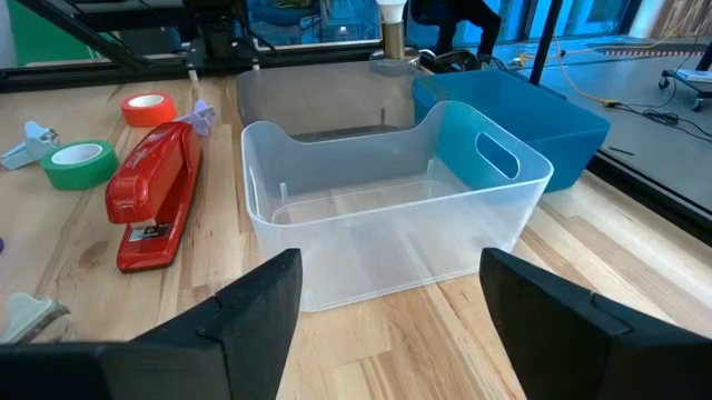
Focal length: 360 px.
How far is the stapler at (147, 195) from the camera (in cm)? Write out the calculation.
True span ≈ 6.8 cm
Opposite edges: (108, 185), (189, 206)
Span in the image = √((189 − 108)² + (206 − 185)²) = 84 px
Depth = focal length × true span / span in the image = 360 × 6.8 / 84 = 29.1 cm
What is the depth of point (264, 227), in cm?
18.4
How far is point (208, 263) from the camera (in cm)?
27.3
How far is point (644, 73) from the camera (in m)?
3.452
